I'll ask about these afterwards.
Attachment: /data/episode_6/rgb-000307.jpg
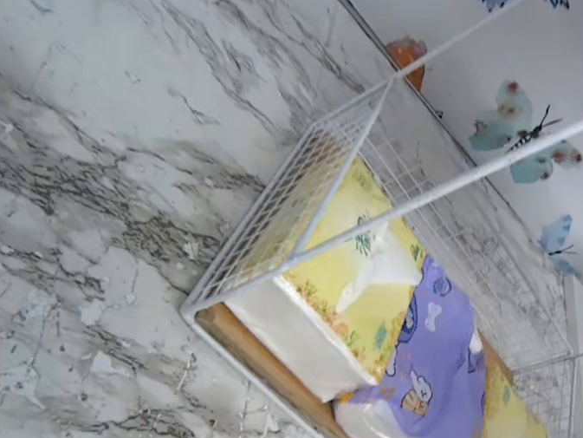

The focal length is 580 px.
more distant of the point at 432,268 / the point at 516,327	point at 516,327
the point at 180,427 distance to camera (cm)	32
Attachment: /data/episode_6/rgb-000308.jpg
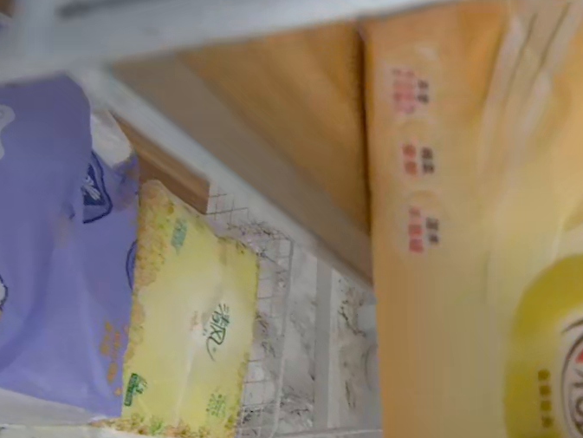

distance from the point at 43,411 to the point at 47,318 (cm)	4
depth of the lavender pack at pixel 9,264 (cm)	28
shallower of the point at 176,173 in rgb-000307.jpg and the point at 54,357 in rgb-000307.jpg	point at 54,357 in rgb-000307.jpg
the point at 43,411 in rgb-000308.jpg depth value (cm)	28
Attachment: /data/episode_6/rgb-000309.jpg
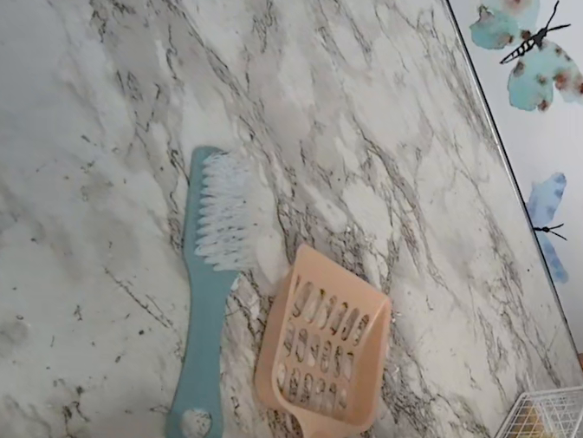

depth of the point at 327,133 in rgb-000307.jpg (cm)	45
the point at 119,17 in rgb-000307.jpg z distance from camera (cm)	40
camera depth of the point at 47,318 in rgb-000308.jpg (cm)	28
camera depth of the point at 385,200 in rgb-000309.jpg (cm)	49
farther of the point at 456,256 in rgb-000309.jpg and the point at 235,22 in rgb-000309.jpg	point at 456,256 in rgb-000309.jpg
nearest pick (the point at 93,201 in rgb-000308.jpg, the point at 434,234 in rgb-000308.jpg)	point at 434,234 in rgb-000308.jpg
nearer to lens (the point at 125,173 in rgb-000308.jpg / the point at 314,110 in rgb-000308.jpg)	point at 314,110 in rgb-000308.jpg
